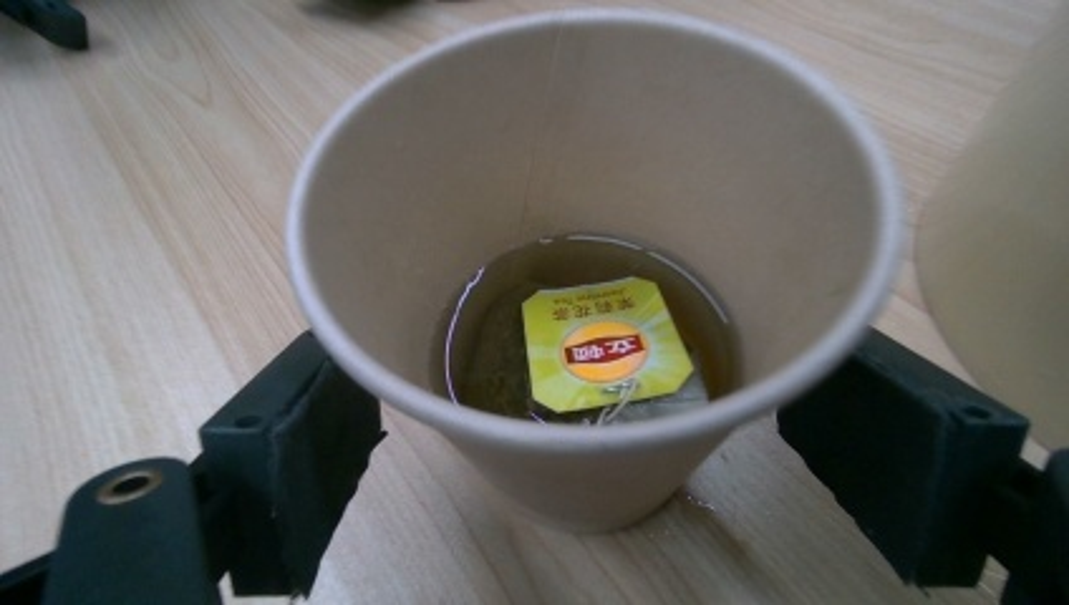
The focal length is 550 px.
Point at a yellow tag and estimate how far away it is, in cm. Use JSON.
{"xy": [606, 349], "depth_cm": 10.6}
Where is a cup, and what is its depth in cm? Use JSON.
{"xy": [626, 124], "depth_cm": 10.0}
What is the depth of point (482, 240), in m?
0.098
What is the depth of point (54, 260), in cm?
18.4
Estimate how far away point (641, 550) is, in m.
0.118
